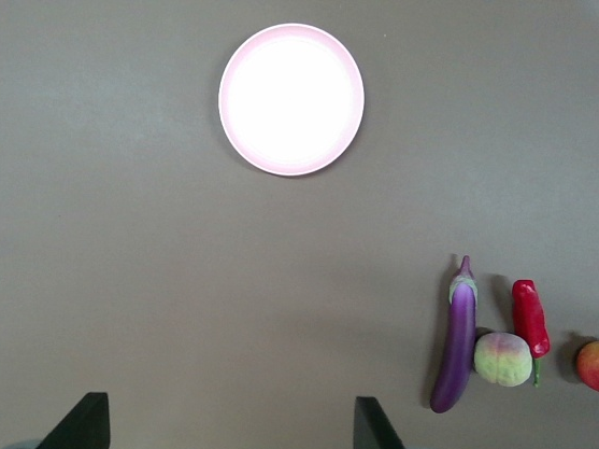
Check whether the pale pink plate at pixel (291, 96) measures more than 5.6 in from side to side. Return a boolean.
True
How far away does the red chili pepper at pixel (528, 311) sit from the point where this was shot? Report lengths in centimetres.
60.5 cm.
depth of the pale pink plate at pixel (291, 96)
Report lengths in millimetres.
575 mm.
